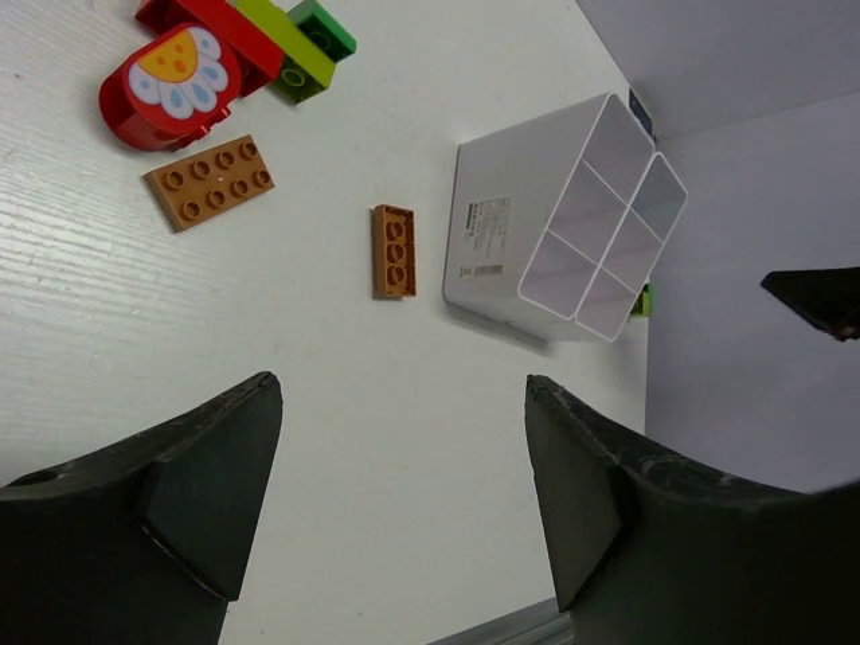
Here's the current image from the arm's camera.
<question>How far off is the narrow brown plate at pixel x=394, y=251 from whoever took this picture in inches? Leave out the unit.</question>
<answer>14.7</answer>
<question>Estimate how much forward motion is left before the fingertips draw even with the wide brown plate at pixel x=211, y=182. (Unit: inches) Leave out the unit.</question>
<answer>5.9</answer>
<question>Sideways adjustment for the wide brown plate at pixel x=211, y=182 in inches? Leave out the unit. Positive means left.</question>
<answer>4.1</answer>
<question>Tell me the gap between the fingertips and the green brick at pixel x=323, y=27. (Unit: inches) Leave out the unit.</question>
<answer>9.4</answer>
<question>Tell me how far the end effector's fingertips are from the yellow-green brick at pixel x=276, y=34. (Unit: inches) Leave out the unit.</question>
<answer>9.0</answer>
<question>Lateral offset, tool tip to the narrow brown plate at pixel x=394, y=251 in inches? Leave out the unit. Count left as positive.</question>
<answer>0.6</answer>
